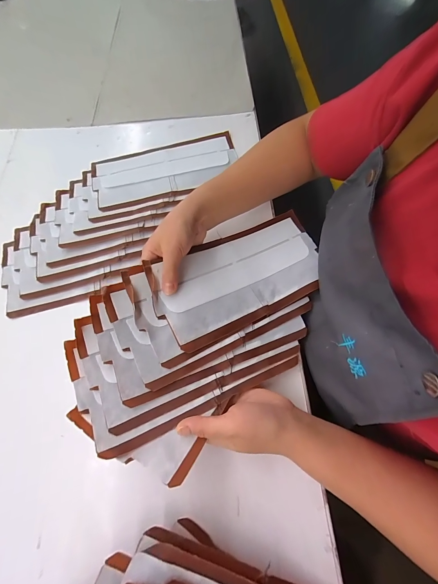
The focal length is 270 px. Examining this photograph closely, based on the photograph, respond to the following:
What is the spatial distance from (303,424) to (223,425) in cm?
7.8

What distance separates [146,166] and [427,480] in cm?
53.2

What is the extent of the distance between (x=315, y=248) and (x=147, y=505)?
1.198ft

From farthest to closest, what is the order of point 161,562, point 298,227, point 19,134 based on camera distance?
point 19,134 → point 298,227 → point 161,562

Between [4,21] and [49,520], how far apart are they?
104.6 centimetres

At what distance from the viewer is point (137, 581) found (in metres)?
0.226

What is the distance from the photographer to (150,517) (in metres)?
0.279

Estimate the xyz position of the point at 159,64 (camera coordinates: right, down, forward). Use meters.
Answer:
(-0.138, -0.531, 0.613)

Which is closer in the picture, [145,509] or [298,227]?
[145,509]

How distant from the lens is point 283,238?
394mm

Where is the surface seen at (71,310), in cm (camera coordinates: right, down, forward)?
(-20.1, 2.4, 37.4)

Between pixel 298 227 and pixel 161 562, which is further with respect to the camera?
pixel 298 227

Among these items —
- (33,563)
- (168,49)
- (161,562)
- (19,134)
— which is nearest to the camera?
(161,562)

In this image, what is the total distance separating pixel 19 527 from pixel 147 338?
0.756ft

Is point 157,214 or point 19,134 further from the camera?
point 19,134

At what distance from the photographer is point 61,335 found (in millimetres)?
368

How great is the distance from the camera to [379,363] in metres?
0.210

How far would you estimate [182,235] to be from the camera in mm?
319

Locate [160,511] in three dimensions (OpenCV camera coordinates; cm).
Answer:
(-5.8, 21.9, 28.1)

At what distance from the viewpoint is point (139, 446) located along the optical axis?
0.849 ft

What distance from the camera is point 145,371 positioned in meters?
0.290

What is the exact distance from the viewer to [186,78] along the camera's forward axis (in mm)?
652

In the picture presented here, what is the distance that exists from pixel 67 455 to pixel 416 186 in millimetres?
423
